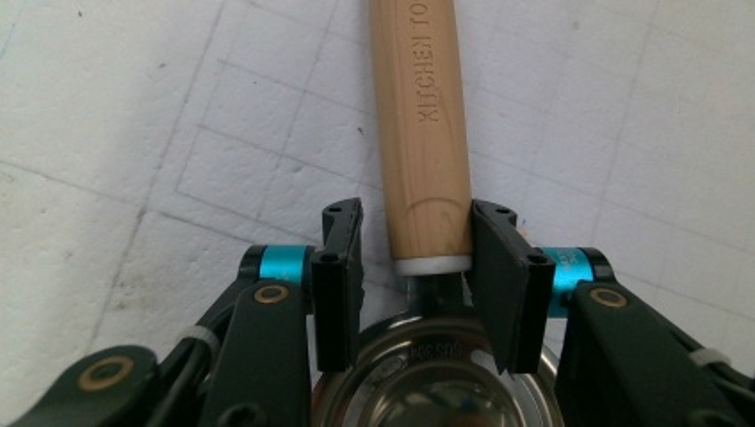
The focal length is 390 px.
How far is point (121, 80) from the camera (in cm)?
10.7
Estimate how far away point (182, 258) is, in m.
0.105
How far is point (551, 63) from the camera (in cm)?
11.8
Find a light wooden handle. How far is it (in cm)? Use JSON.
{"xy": [412, 24], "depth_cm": 9.6}
